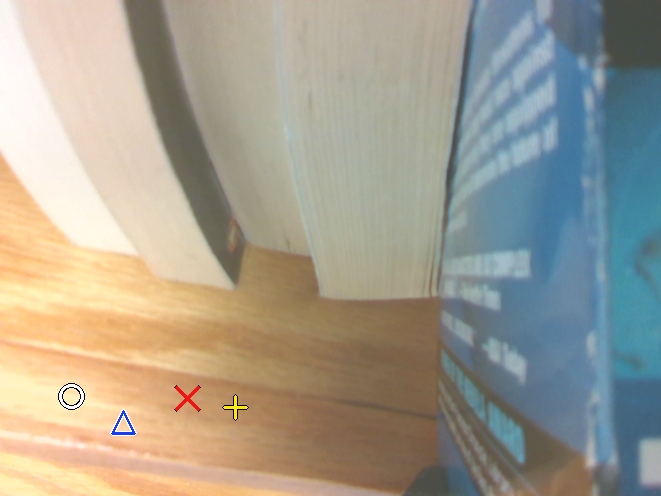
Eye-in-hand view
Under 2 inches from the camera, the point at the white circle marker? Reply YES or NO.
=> NO
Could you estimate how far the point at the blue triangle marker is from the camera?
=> about 5.4 inches
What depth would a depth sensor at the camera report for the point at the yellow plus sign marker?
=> about 5.6 inches
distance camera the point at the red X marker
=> about 5.6 inches
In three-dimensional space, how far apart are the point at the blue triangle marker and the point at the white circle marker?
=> about 0.5 inches
